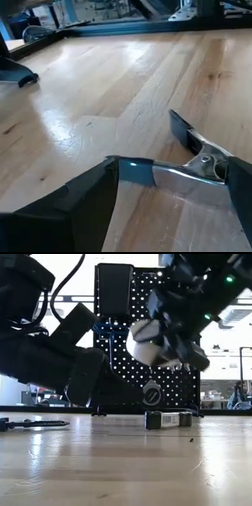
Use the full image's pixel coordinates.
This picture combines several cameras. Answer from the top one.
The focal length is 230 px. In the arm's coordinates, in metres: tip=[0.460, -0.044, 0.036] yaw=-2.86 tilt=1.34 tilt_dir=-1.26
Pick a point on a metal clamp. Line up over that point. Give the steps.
Metal clamp: at (198, 155)
Spot straight below the gripper: (181, 220)
Offset right in the picture ≈ 0.015 m
Offset up in the picture ≈ 0.030 m
Picture right, in the arm's axes = (cos(yaw), sin(yaw)) = (cos(-2.86), sin(-2.86)) = (-0.961, -0.278)
Picture up, in the arm's axes = (-sin(yaw), cos(yaw)) = (0.278, -0.961)
Move = offset right × picture right + offset up × picture up = 0.015 × (-0.961, -0.278) + 0.030 × (0.278, -0.961) = (-0.006, -0.033) m
Target = tip + move = (0.460, -0.044) + (-0.006, -0.033) = (0.454, -0.077) m
Length of the move = √((-0.006)² + (-0.033)²) = 0.034 m
Lined up to begin with (within 0.02 m)? 0.034 ≥ 0.02, so no
